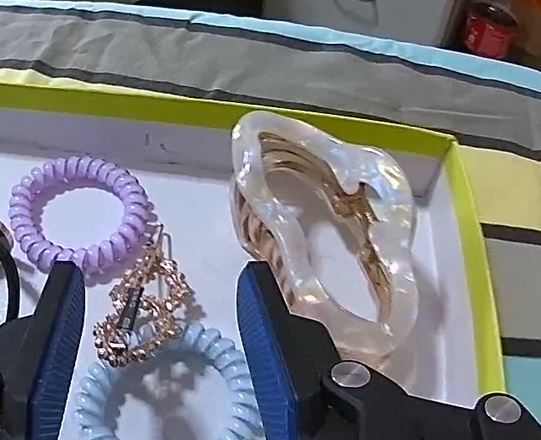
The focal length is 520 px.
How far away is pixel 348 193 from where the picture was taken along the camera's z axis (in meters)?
0.170

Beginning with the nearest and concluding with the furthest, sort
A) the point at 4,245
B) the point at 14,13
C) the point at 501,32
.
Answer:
the point at 4,245 < the point at 14,13 < the point at 501,32

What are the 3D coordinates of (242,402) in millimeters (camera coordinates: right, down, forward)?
(-6, 55, 152)

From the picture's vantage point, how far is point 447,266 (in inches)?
7.25

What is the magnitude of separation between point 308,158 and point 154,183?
0.203 ft

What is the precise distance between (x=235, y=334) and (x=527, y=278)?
0.122 metres

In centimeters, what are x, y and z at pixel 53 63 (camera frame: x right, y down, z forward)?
(-10.8, -7.8, 23.6)

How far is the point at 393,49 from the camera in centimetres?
27.4

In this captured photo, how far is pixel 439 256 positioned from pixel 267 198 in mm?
78

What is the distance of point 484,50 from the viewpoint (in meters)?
0.904

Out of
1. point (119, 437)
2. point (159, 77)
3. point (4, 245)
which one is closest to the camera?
point (119, 437)

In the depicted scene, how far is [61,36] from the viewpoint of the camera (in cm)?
24.9

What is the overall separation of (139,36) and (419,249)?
17.6 cm

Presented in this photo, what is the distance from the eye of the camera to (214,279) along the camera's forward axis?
17.8cm

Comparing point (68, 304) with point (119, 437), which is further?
point (119, 437)

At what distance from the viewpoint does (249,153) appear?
0.531 feet

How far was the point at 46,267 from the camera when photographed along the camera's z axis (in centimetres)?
16.6

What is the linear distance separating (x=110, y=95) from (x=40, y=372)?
0.425 ft

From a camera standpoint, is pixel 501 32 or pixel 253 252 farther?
pixel 501 32

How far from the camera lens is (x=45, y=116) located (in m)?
0.189

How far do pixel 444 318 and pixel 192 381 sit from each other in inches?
3.59

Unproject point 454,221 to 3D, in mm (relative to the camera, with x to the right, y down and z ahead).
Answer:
(68, 2, 183)
